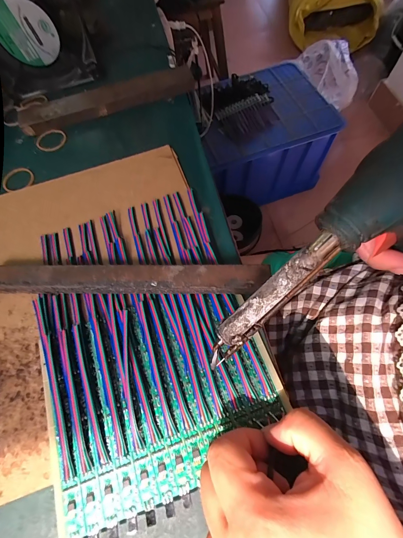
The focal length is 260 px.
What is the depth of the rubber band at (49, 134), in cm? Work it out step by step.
Endpoints: (35, 141), (66, 140)
Actual span: about 3.5 cm
Apparent span = sqrt((66 - 35)^2 + (141 - 140)^2) = 31 px
Depth = focal length * actual span / apparent span = 260 * 3.5 / 31 = 29.4 cm
